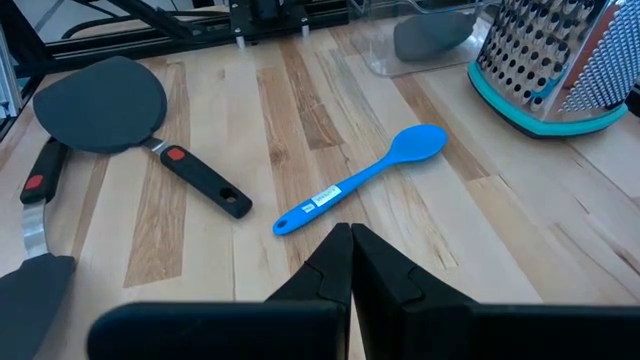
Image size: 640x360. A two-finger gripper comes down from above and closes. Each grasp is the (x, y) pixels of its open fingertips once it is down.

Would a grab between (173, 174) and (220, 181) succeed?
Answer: No

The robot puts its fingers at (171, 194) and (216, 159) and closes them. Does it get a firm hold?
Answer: Yes

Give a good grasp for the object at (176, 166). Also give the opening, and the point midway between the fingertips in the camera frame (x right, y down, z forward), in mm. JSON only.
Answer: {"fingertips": [[187, 199], [224, 171]], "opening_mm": 46, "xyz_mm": [-113, 3, 321]}

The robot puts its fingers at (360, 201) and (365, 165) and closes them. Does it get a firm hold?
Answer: Yes

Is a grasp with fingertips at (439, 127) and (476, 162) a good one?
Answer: No

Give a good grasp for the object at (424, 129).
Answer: [[356, 169], [376, 191]]

